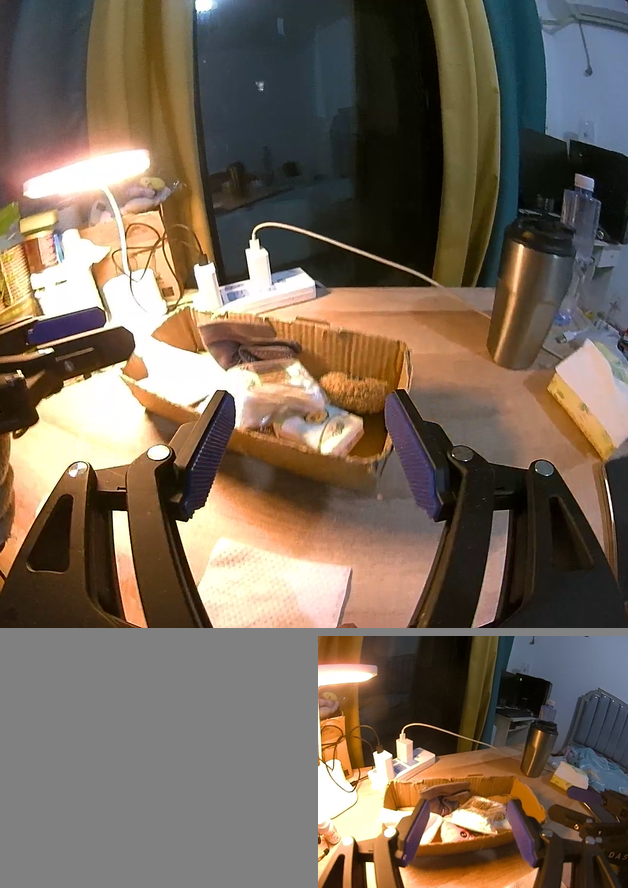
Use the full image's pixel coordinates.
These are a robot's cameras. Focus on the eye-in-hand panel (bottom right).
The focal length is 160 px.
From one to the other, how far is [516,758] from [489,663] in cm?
67.5

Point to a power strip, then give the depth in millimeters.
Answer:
[412, 762], 381 millimeters

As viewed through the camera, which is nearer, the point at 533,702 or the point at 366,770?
the point at 366,770

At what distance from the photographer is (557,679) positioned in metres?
1.59

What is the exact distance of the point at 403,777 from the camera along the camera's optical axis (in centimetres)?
33.8

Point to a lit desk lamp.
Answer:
[320,676]

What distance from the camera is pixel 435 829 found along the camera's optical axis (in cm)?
22.9

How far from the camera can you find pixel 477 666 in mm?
775

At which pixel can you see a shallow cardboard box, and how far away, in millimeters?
[488,785], 315 millimeters

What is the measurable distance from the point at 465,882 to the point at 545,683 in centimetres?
187.2

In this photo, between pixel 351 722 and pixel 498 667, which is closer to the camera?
pixel 351 722

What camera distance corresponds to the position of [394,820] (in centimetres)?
17.8

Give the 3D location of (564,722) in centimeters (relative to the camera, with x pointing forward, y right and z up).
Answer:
(177.9, 123.9, 53.6)

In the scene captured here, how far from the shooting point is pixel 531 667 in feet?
5.44

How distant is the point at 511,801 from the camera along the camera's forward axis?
0.11 metres

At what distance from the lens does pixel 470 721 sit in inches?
37.23

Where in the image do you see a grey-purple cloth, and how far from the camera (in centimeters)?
(447,800), 26.8 centimeters

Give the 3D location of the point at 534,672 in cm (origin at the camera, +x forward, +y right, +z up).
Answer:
(167.5, 82.0, 117.4)

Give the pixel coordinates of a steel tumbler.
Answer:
(539, 750)

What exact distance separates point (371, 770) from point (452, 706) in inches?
30.75

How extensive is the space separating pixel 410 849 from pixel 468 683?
0.91 m
